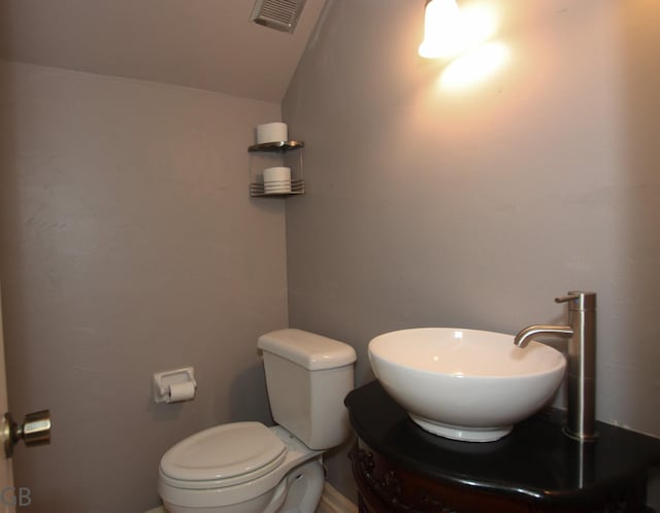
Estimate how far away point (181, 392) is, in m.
1.695
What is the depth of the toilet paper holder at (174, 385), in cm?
175.6
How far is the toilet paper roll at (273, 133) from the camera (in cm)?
189.0
